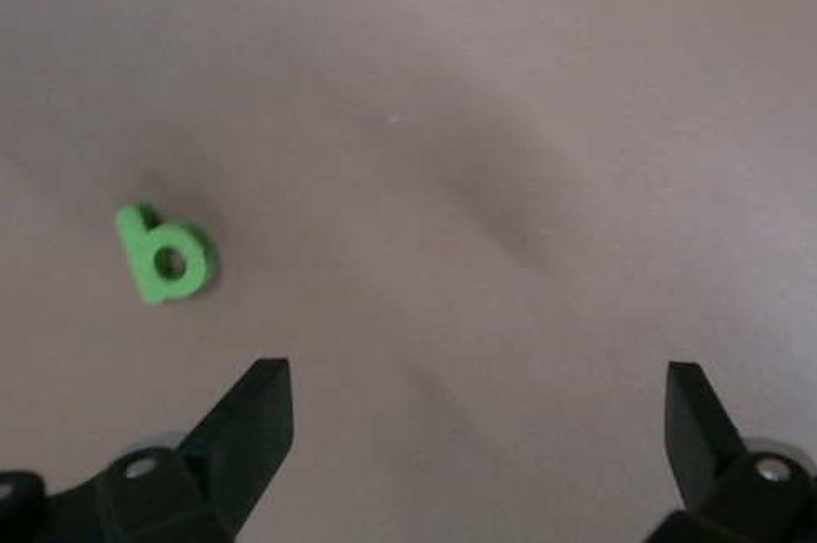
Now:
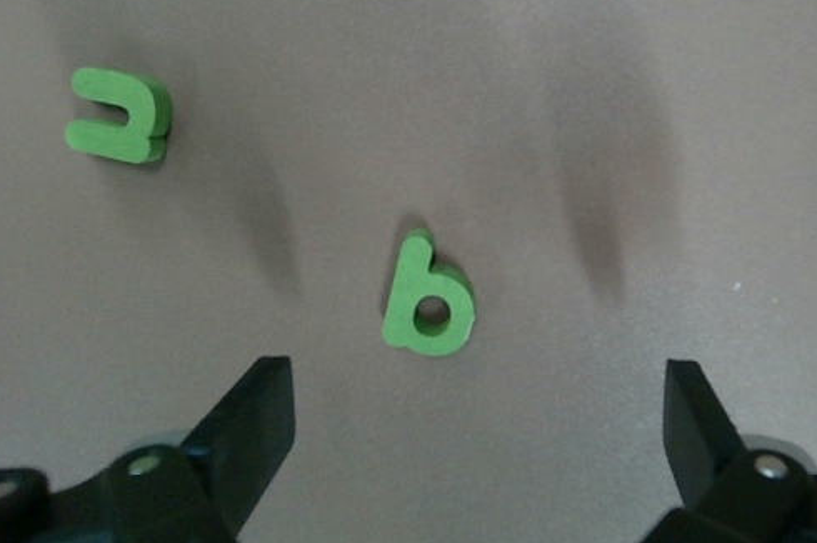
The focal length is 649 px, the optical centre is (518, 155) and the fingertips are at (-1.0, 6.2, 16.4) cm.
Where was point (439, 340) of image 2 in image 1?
[184, 279]
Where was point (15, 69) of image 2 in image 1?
out of view
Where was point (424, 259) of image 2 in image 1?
[137, 223]
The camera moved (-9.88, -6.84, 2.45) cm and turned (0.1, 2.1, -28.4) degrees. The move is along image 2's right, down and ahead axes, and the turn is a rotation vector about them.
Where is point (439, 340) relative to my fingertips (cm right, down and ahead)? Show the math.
Same point in image 1: (184, 279)
Lens distortion: small
Without the rotation = (184, 279) rotated by (-0.1, -2.1, 28.4) degrees = (134, 99)
Shift in x = 134 - 439 = -305 px
Pixels from centre = 134 - 518 = -384 px
Depth = (focal length × move right - pixels from centre × move ahead) / shift = (649 × (-9.88) - (-384) × 2.45) / (-305) = (-6412.12 - (-940.8)) / (-305) = -5471.32 / (-305) = 17.9 cm
Right of the camera = (x - centre x) × depth / focal length = (439 - 518) × 17.9 / 649 = -2.2 cm
Down from the camera = (y - centre y) × depth / focal length = (340 - 155) × 17.9 / 649 = 5.1 cm
From the fingertips = (right, down, depth) - fingertips = (-2.2, 5.1, 17.9) - (-1.0, 6.2, 16.4) = (-1.2, -1.1, 1.5) cm
Between the fingers? no
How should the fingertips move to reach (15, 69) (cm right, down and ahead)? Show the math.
Same point in image 1: out of view, so can't triangulate
Estimated depth ≈ 18.0 cm
Right of the camera ≈ -14.1 cm
Down from the camera ≈ -2.4 cm
From the fingertips = (right, down, depth) - fingertips = (-14.1, -2.4, 18.0) - (-1.0, 6.2, 16.4) = (-13.1, -8.6, 1.6) cm
Between the fingers? no
